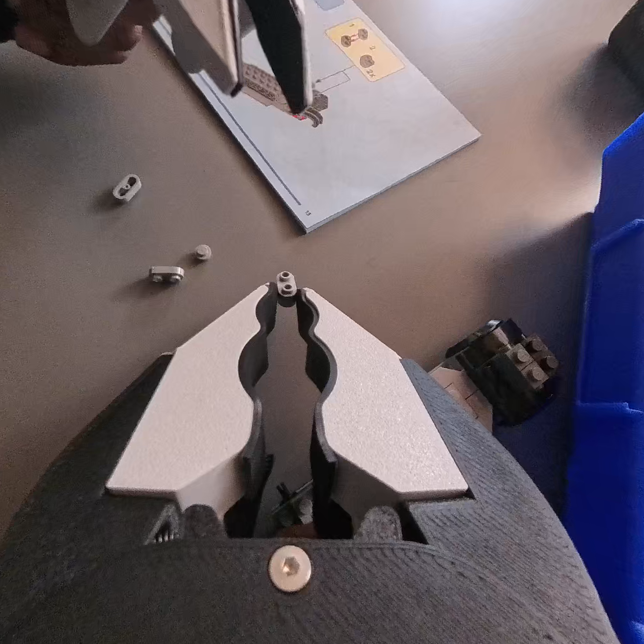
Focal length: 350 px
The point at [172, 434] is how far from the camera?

Around 7.2 centimeters

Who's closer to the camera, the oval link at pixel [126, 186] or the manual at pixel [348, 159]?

The oval link

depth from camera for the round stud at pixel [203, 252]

Around 16.6 centimeters

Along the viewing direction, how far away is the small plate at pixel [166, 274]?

Around 15.7 centimeters

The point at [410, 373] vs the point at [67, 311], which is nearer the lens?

The point at [410, 373]

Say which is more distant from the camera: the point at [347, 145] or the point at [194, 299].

The point at [347, 145]

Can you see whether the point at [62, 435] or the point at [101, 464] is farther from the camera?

The point at [62, 435]

